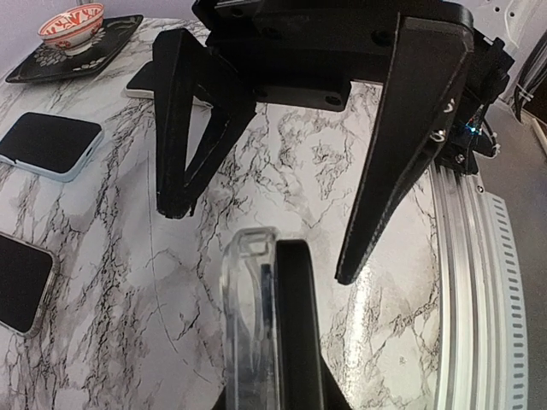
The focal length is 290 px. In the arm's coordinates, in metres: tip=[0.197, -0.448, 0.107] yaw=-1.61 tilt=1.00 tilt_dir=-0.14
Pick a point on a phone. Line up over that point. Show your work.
Phone: at (52, 147)
Spot straight below the gripper: (260, 366)
Error right in the picture ≈ -0.227 m
Error up in the picture ≈ 0.177 m
Picture right, in the arm's axes = (cos(yaw), sin(yaw)) = (cos(-1.61), sin(-1.61)) = (-0.039, -0.999)
Picture up, in the arm's axes = (-sin(yaw), cos(yaw)) = (0.999, -0.039)
Move = error right × picture right + error up × picture up = -0.227 × (-0.039, -0.999) + 0.177 × (0.999, -0.039) = (0.186, 0.220) m
Target = tip + move = (0.197, -0.448) + (0.186, 0.220) = (0.383, -0.228) m
Length of the move = √(0.186² + 0.220²) = 0.288 m
Already lined up (within 0.02 m)? 0.288 ≥ 0.02, so no
